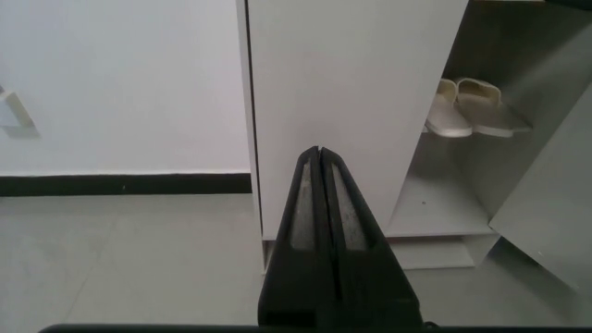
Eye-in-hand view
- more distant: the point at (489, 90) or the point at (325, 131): point at (489, 90)
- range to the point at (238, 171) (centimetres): 85.4
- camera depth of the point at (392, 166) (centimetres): 50.9
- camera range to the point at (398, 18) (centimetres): 35.7
